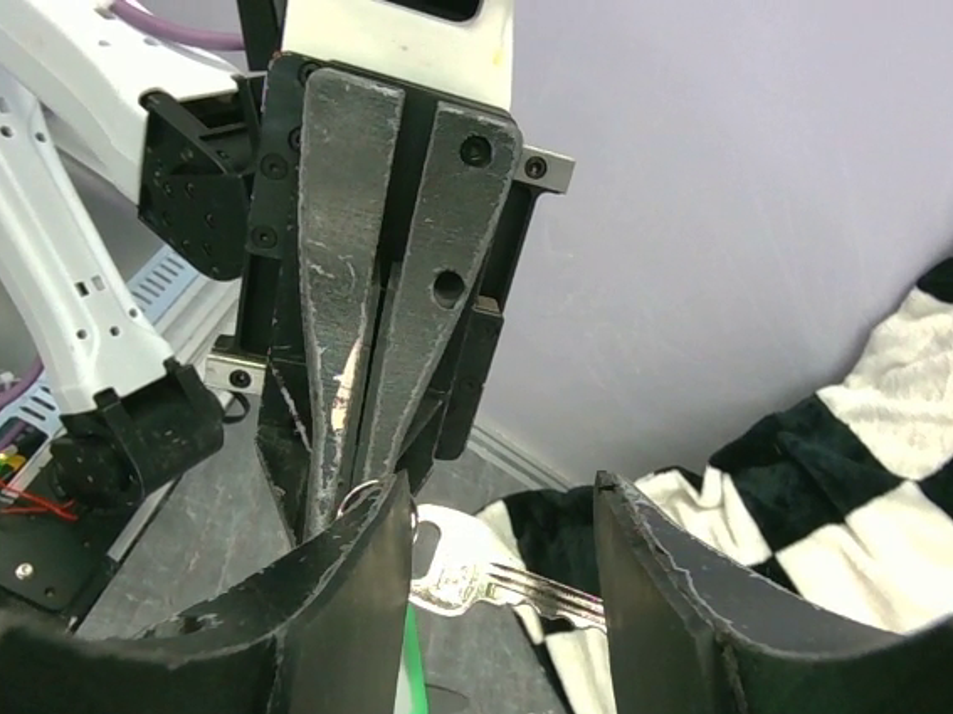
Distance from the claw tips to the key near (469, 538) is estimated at 1.4 cm.
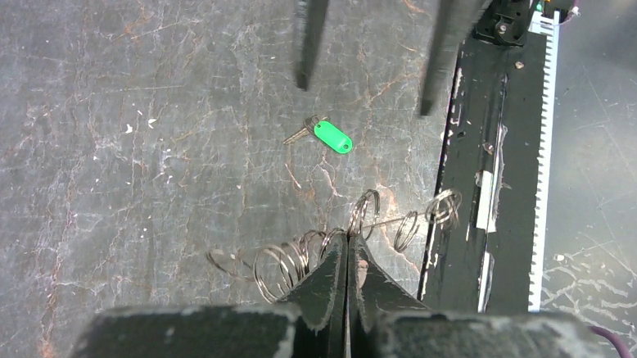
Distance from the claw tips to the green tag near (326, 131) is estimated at 27.5 cm.
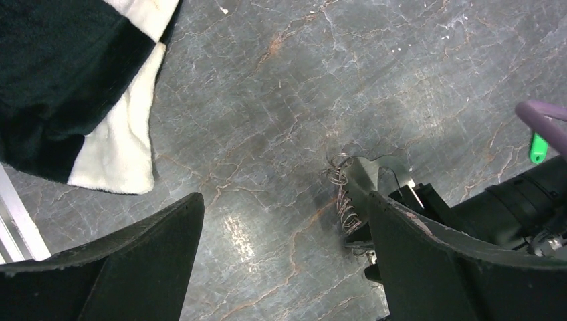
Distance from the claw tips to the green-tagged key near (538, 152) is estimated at 37.7 cm.
